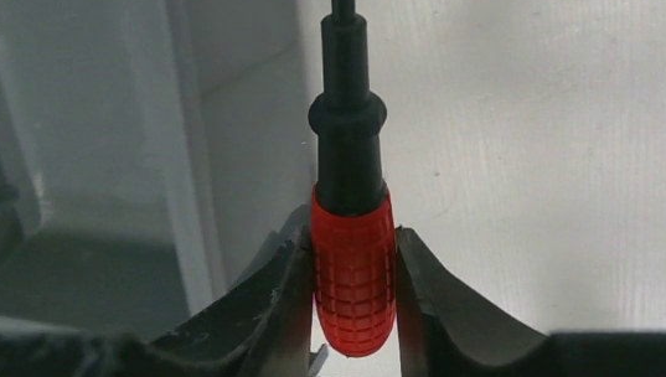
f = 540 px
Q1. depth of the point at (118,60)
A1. about 387 millimeters

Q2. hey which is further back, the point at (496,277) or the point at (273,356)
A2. the point at (496,277)

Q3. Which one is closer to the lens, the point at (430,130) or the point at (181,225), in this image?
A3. the point at (181,225)

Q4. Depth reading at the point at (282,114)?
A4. about 308 millimeters

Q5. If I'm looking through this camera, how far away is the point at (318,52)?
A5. about 342 millimeters

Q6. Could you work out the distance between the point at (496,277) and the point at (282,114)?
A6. about 193 millimeters

